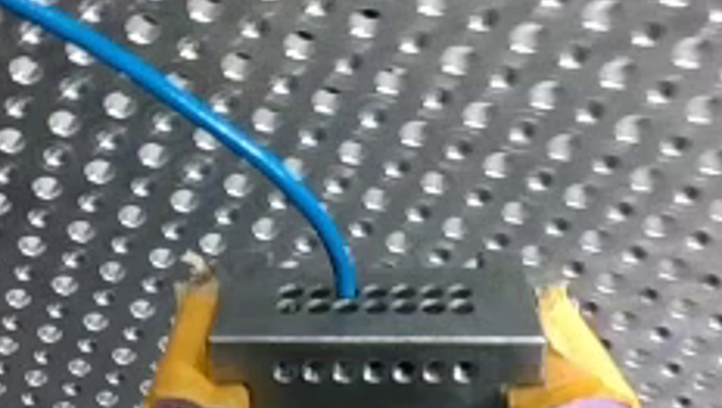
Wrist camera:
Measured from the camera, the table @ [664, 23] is 251 millimeters away.
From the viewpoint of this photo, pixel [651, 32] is 256 millimeters away.
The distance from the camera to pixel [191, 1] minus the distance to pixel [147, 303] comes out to -85 millimeters.
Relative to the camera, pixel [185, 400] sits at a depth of 112 millimeters.
